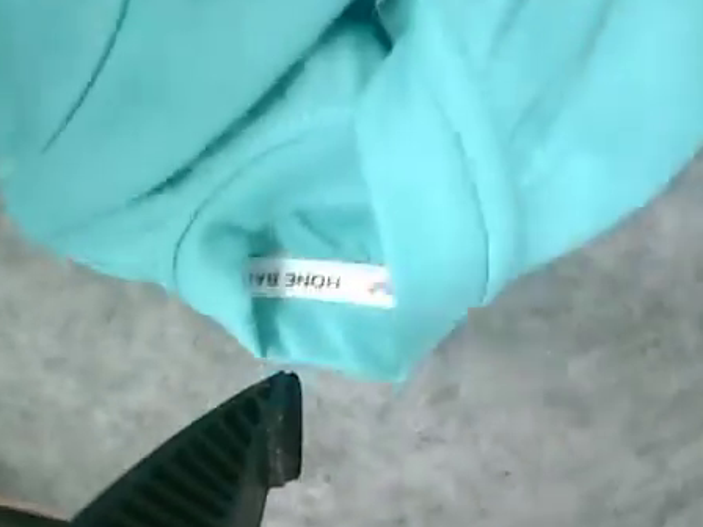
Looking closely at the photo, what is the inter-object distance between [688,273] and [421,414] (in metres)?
0.078

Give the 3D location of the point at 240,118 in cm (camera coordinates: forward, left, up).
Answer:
(14.9, 2.3, 3.0)

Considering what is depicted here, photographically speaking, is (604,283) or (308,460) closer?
(604,283)

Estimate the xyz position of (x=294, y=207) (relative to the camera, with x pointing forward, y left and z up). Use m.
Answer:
(0.157, 0.013, 0.012)

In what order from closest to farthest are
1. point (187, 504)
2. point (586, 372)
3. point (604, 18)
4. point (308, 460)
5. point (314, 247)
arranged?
1. point (187, 504)
2. point (604, 18)
3. point (314, 247)
4. point (586, 372)
5. point (308, 460)

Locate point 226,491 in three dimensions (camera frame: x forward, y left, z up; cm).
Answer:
(9.9, 1.8, -3.2)

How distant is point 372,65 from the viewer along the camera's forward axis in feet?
0.467

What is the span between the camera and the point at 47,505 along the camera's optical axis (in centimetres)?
23.2

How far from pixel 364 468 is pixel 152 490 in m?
0.121

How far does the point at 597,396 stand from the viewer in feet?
0.613

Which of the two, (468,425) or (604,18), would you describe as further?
(468,425)

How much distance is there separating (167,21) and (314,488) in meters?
0.140

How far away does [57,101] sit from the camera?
0.502 ft

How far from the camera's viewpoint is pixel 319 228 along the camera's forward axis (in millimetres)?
159

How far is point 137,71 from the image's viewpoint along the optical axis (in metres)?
0.149

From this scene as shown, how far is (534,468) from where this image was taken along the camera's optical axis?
202mm

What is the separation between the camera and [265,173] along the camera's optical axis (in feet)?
0.494

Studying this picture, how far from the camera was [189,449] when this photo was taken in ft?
0.345

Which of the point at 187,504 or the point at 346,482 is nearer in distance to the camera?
the point at 187,504

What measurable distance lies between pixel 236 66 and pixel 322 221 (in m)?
0.037

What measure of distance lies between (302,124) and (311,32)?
0.71 inches

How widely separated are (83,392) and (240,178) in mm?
93

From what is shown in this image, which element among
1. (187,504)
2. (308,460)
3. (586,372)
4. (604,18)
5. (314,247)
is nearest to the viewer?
(187,504)
